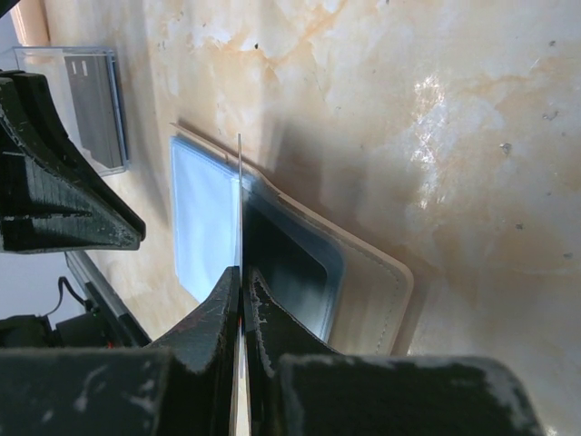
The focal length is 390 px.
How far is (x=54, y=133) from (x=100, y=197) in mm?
48

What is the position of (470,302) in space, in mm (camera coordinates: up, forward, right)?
(-22, 108, 47)

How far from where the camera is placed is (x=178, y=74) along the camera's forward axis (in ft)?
0.673

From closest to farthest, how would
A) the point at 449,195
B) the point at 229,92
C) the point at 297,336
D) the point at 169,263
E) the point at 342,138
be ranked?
the point at 297,336
the point at 449,195
the point at 342,138
the point at 229,92
the point at 169,263

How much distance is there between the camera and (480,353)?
0.109 meters

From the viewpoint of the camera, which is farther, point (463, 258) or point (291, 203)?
point (291, 203)

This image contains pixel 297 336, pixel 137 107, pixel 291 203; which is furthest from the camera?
pixel 137 107

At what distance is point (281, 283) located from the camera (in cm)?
15.3

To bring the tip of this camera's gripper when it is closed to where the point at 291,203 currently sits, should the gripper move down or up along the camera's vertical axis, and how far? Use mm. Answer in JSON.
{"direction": "up", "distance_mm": 27}

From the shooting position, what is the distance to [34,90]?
22.0cm

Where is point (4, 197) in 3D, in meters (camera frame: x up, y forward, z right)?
(0.012, 0.214, -0.167)

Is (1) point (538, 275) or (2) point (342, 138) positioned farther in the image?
(2) point (342, 138)

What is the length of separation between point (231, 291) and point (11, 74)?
7.93 inches

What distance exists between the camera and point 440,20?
0.097 metres

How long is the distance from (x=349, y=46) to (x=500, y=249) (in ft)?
0.230

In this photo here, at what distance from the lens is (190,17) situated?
18.2cm

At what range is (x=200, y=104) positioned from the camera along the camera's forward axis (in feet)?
0.638

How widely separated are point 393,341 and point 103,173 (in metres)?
0.261

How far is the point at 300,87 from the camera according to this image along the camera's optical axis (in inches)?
5.41

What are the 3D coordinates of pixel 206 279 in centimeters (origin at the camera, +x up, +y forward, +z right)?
(-3.4, 21.3, -4.7)

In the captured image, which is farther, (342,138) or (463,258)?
(342,138)

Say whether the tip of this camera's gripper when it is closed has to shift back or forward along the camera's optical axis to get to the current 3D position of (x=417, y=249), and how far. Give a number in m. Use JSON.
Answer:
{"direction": "back", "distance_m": 0.031}

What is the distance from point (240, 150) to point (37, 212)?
5.70 inches

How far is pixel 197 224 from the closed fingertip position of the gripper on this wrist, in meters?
0.068

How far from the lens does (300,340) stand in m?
0.082

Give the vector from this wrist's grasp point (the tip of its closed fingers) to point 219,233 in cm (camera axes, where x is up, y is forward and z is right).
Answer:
(1.4, 4.2, -1.7)

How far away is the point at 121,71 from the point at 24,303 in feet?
2.226
